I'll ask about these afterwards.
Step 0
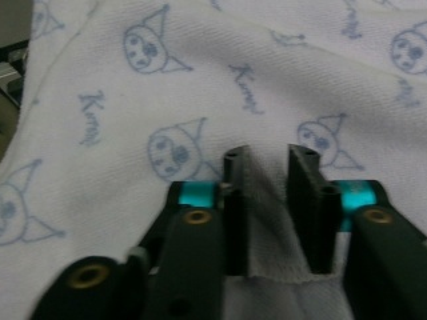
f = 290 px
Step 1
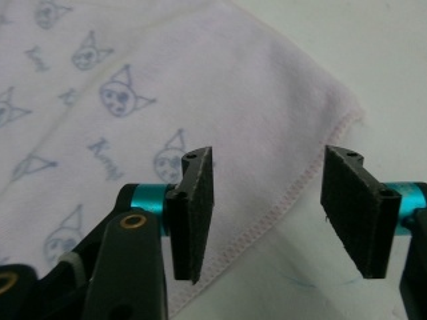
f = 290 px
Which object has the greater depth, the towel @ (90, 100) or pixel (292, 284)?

The towel @ (90, 100)

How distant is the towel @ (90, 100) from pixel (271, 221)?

120 millimetres

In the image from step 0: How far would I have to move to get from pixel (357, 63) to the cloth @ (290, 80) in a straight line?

29 millimetres

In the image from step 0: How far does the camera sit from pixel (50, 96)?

151 millimetres

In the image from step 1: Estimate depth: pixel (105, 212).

137 millimetres

